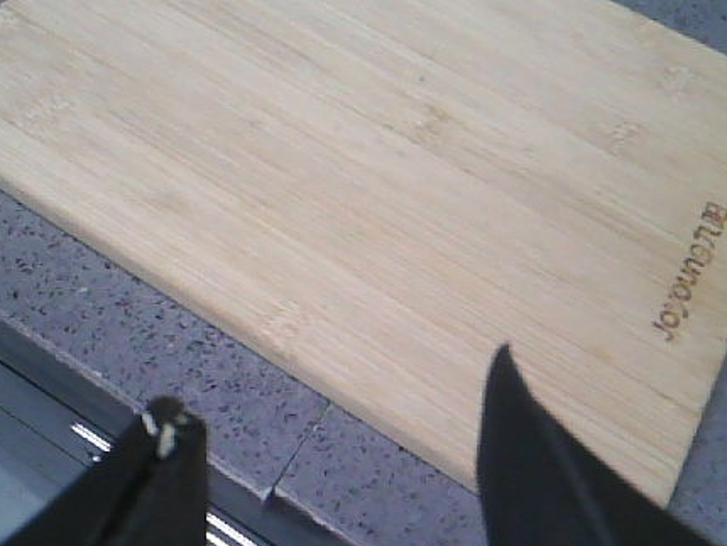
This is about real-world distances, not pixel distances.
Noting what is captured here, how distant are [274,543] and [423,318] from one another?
0.347ft

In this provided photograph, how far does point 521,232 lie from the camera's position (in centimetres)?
33.4

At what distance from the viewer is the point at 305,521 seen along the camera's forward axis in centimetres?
29.6

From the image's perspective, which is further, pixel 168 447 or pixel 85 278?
pixel 85 278

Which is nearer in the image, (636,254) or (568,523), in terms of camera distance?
(568,523)

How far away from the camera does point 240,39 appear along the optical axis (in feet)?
1.182

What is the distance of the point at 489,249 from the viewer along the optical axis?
329 millimetres

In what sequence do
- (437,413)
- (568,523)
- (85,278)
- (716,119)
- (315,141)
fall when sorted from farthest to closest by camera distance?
(716,119)
(315,141)
(85,278)
(437,413)
(568,523)

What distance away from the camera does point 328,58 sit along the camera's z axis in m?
0.362

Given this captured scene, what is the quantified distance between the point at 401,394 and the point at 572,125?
0.146 metres

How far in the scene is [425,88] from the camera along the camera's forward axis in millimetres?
361

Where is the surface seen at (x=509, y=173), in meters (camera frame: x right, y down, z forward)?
(0.061, -0.041, 0.347)

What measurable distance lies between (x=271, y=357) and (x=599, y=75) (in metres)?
0.198

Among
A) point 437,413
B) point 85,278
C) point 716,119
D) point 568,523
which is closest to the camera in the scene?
point 568,523

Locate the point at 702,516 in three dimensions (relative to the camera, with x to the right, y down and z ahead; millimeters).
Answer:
(120, 86, 311)

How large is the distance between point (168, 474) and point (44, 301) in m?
0.242

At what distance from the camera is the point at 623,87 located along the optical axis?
37.7 cm

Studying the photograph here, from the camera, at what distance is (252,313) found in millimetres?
305

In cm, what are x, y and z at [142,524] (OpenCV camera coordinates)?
(-2.1, 2.4, 8.1)

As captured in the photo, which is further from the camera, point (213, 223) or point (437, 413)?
point (213, 223)

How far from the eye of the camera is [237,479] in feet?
0.962

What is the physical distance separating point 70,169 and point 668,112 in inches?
10.11

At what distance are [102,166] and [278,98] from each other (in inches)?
3.09
